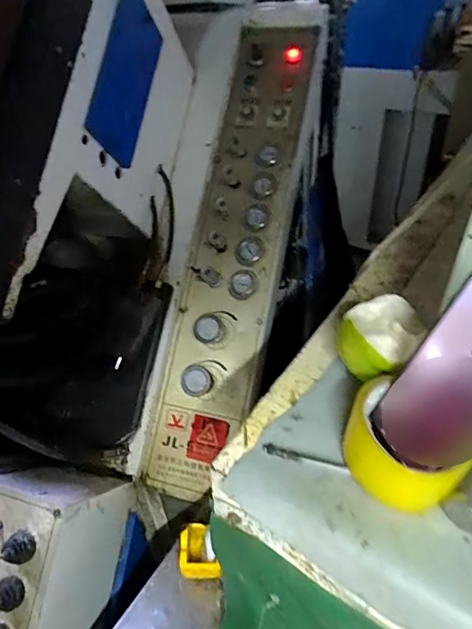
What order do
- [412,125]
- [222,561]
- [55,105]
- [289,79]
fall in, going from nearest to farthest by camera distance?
[222,561], [55,105], [289,79], [412,125]

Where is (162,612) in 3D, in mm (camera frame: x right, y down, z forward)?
(-99, 401, 591)

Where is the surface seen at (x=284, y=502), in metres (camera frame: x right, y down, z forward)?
(0.038, 0.150, 0.350)

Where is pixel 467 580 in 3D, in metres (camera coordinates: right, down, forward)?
(0.157, 0.180, 0.300)

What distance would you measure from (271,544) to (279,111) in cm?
82.2

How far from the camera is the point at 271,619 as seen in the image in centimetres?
46.8

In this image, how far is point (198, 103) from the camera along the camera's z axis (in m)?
0.881

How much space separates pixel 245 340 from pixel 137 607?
1.485 feet

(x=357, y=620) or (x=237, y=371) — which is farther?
(x=237, y=371)

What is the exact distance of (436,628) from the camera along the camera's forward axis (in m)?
0.291

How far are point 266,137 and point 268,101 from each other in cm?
8.5

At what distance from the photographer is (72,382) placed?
0.804m

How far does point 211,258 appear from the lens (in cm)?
88.8

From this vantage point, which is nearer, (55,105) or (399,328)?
(399,328)

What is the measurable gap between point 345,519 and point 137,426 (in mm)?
563

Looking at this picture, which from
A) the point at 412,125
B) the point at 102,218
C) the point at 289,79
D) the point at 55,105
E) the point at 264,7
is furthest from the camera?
the point at 412,125

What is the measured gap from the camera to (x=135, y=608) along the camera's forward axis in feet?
1.975

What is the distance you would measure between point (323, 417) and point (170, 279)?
0.538 meters

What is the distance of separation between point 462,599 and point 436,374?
14.7cm

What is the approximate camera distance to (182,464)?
0.817 meters

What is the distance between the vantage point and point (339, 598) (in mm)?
362

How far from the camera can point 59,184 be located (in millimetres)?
612

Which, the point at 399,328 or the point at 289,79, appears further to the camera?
the point at 289,79
